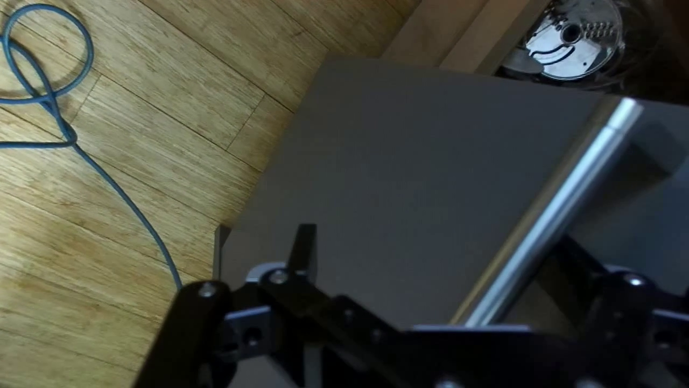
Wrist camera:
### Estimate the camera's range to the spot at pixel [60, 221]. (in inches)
I'd say 29.3 in.

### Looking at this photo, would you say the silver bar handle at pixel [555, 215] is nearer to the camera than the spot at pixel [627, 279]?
No

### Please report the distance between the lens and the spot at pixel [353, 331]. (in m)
The depth is 0.086 m.

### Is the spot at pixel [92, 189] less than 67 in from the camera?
Yes

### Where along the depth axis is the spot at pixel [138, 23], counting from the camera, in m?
Around 0.663 m.

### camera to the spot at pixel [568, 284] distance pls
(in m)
Roughly 0.132 m from the viewpoint.

